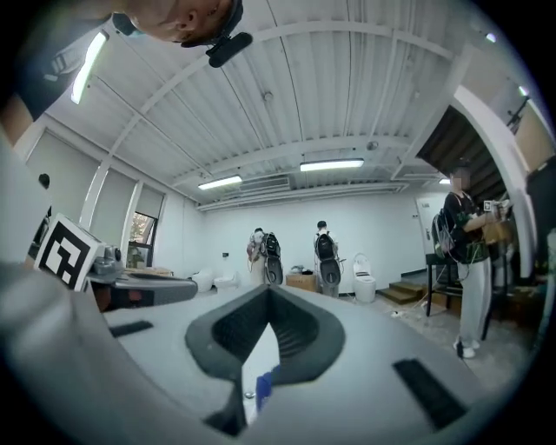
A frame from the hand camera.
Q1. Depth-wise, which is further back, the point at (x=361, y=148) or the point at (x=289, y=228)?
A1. The point at (x=289, y=228)

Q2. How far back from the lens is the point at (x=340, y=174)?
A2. 2.85 meters

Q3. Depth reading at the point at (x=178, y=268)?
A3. 3.16 meters

